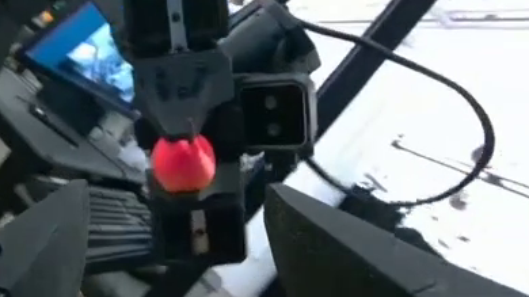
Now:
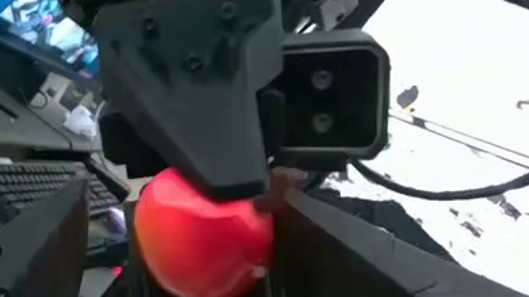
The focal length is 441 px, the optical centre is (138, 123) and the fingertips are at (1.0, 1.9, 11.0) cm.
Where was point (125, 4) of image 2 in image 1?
[148, 59]
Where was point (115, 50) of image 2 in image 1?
[141, 83]
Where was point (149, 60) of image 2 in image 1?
[158, 88]
